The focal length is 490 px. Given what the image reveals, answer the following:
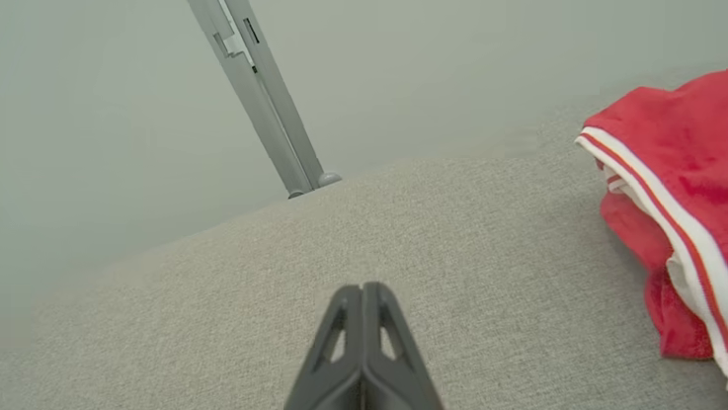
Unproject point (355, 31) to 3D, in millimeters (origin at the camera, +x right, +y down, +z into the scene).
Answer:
(-14, -245, 723)

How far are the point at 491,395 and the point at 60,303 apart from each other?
45.8 centimetres

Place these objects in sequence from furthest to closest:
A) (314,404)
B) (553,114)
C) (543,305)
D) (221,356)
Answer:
(553,114), (221,356), (543,305), (314,404)

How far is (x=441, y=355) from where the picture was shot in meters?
0.261

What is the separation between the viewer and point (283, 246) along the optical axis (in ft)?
1.362

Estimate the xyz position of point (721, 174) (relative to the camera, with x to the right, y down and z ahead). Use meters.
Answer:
(0.160, -0.013, 0.224)

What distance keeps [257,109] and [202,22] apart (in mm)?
139

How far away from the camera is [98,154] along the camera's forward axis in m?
0.777

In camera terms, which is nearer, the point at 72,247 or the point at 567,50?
the point at 567,50

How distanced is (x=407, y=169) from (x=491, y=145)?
0.261 feet

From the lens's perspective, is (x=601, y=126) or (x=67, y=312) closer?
(x=601, y=126)

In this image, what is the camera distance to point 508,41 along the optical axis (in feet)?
2.428

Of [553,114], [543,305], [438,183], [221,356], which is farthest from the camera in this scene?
[553,114]

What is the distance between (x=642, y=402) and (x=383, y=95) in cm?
62.5

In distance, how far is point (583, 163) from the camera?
1.224ft

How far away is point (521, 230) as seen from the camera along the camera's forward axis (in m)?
0.326

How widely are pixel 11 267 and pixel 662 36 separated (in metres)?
1.154

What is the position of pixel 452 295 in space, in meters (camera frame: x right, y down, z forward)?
(0.054, 0.056, 0.296)

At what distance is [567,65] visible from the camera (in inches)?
29.98

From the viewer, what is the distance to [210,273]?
423 millimetres

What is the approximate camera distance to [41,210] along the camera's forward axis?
0.818 meters

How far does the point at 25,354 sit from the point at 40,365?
4.2 cm

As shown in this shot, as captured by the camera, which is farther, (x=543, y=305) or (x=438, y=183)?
(x=438, y=183)
